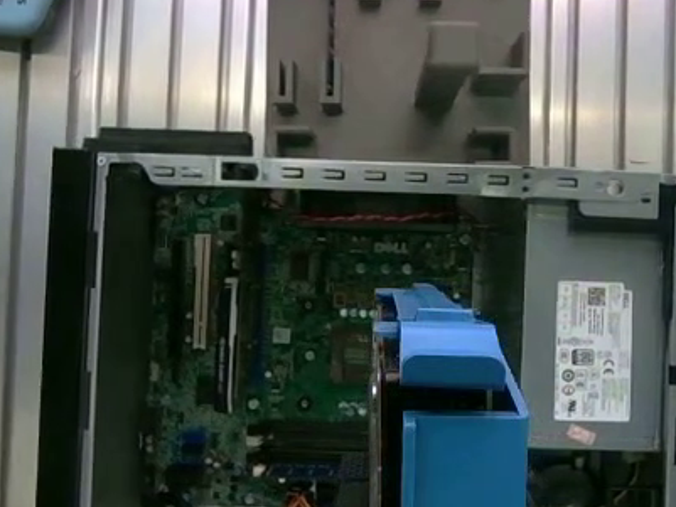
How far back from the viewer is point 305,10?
52.5cm

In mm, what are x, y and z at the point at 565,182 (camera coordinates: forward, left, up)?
(353, -123, 38)

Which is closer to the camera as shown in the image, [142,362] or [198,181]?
[198,181]

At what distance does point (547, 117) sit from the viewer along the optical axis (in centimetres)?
52.4

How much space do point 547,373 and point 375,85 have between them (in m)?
0.268

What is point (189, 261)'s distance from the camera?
51.8 centimetres

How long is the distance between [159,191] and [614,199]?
1.086 ft

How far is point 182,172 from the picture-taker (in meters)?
0.360

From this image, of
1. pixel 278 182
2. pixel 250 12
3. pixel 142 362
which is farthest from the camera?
pixel 250 12

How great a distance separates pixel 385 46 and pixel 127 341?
0.290m

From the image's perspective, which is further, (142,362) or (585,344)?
(142,362)

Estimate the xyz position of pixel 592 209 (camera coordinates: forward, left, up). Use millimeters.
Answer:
(353, -138, 24)

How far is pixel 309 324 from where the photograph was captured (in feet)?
1.692

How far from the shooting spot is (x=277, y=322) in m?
0.517

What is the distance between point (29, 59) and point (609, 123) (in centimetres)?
46.9

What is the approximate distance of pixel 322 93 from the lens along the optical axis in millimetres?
502

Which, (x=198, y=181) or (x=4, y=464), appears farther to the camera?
(x=4, y=464)

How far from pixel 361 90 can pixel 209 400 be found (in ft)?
0.872

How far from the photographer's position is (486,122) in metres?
0.520

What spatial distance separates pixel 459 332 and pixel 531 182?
0.822ft

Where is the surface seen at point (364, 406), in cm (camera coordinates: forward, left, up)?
(51.2, -2.1, -11.6)

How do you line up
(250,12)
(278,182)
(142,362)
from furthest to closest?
1. (250,12)
2. (142,362)
3. (278,182)

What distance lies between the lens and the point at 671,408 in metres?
0.354
